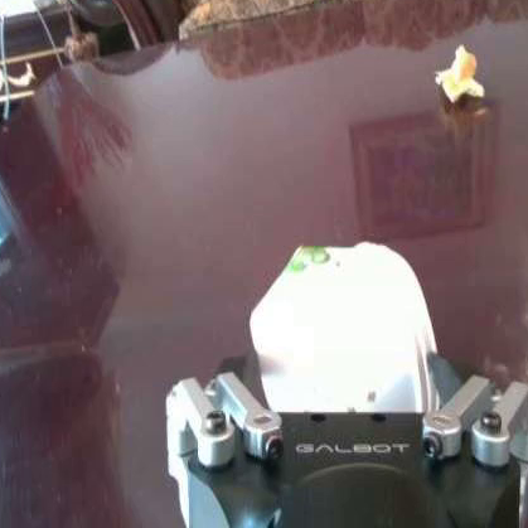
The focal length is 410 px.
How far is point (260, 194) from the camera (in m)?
0.430
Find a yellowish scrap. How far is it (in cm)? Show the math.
Location: (458, 81)
Edge pixels: (436, 80), (475, 70)
Apparent span = √((475 − 436)² + (80 − 70)²) = 40 px
Physical span ≈ 4.6 cm
Depth = focal length × physical span / apparent span = 410 × 4.6 / 40 = 47.1 cm
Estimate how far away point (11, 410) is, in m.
0.305
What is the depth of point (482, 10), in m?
0.651
